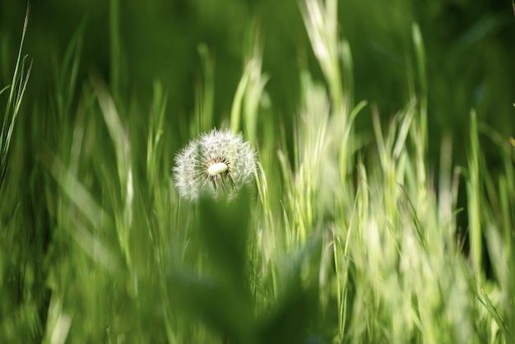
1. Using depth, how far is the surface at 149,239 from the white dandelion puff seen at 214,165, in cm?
9.2
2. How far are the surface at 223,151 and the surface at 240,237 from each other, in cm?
10.6
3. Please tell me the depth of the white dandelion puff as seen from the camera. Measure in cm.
51.6
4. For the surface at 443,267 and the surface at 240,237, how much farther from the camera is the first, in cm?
16.8
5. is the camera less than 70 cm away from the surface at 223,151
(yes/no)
Yes.
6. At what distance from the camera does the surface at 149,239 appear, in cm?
58.7
